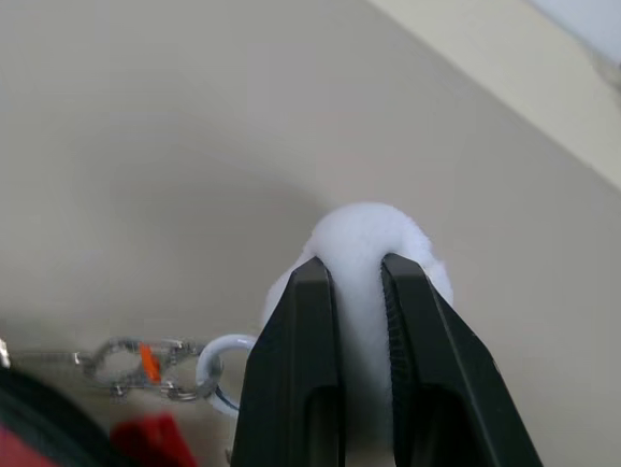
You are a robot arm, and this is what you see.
Between the point at (x=399, y=400) and the white ball charm @ (x=370, y=239), which is further from where the shot was taken? The white ball charm @ (x=370, y=239)
Which is nearer in depth, the point at (x=332, y=336) or the point at (x=390, y=220)? The point at (x=332, y=336)
How far from the camera would you say the point at (x=405, y=244) is in mm? A rough figure will do. 92 millimeters
what depth is the point at (x=354, y=336) at
(in mm) A rough figure will do. 74 millimeters
Given 42 millimeters, is the point at (x=399, y=225) nearer the camera than that? Return a boolean. False
